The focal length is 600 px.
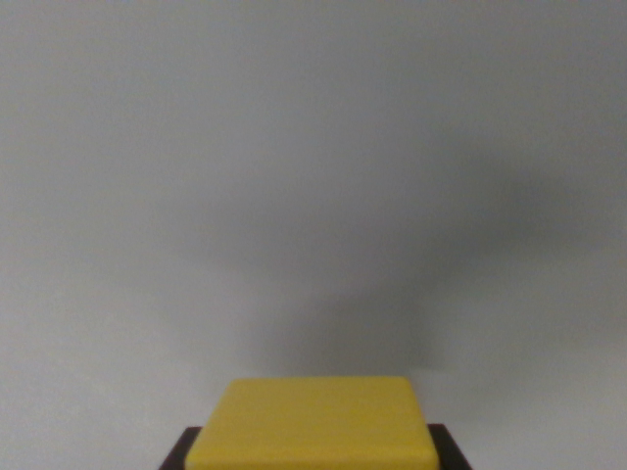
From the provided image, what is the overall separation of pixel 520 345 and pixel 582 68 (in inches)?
3.11

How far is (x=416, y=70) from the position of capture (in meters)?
0.166

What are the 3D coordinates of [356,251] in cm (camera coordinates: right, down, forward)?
(1.1, 0.3, 17.3)

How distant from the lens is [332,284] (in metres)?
0.175

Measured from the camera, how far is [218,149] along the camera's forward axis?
0.562 ft

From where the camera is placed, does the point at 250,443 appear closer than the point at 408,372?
Yes

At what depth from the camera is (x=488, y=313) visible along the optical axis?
6.83 inches

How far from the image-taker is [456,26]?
0.164m

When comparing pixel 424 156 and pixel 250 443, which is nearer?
pixel 250 443

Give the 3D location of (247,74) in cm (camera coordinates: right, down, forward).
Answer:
(-2.0, -4.7, 16.8)

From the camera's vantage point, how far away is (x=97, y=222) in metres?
0.176

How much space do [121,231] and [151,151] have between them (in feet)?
0.082

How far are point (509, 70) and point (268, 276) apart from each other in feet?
0.290

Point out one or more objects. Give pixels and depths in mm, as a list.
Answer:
- yellow cube (312, 423): 122 mm

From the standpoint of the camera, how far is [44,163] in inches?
6.85

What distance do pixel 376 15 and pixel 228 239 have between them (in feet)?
0.246

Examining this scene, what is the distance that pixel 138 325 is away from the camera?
0.179 meters
